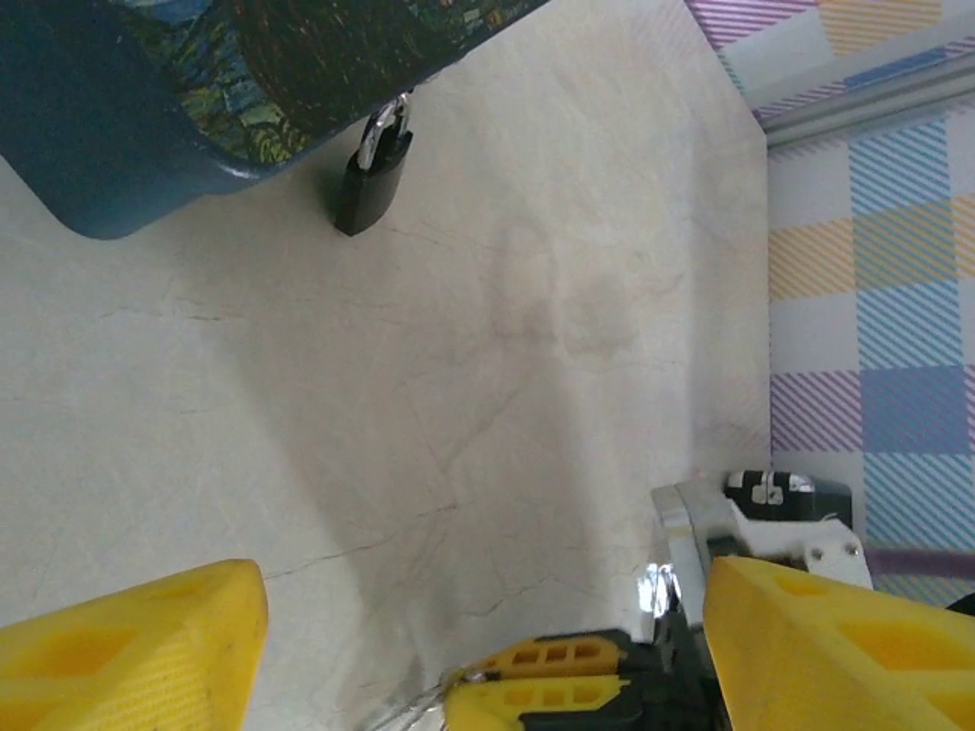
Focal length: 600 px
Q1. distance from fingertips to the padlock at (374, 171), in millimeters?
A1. 142mm

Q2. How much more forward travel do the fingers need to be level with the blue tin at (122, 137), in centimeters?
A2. 5.0cm

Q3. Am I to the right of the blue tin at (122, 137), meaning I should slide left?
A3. yes

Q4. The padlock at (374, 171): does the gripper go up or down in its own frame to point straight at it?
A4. up

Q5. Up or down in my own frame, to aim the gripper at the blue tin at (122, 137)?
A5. up

